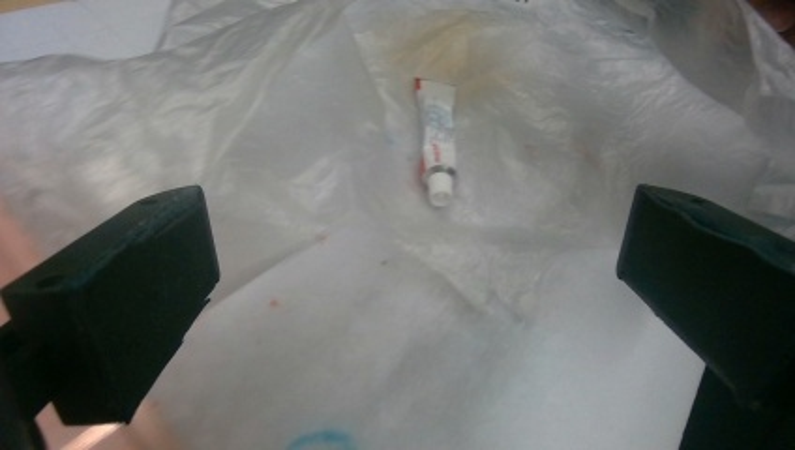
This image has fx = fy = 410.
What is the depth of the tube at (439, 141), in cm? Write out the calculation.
Actual size ≈ 2.3 cm
Opposite edges: (420, 142), (453, 141)
Apparent size = √((453 − 420)² + (142 − 141)²) = 33 px
Distance = focal length × actual size ÷ apparent size = 410 × 2.3 ÷ 33 = 28.6 cm
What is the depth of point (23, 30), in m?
0.29
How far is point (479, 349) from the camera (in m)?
0.20
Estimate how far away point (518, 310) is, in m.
0.21
